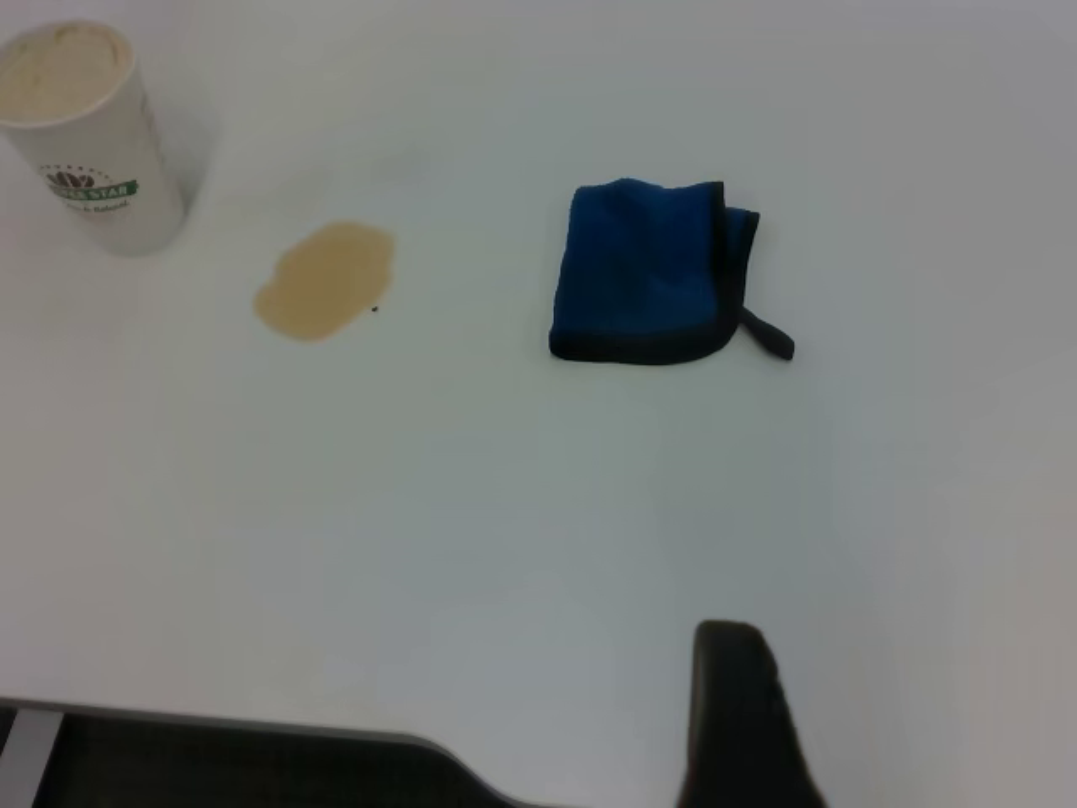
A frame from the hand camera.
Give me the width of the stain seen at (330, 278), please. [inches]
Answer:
About 3.7 inches
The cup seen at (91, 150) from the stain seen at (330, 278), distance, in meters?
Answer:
About 0.145 meters
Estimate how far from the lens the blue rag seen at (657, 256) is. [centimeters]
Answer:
About 59.5 centimeters
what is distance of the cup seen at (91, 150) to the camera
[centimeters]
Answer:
About 56.3 centimeters
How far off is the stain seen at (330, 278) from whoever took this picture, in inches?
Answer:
About 24.5 inches
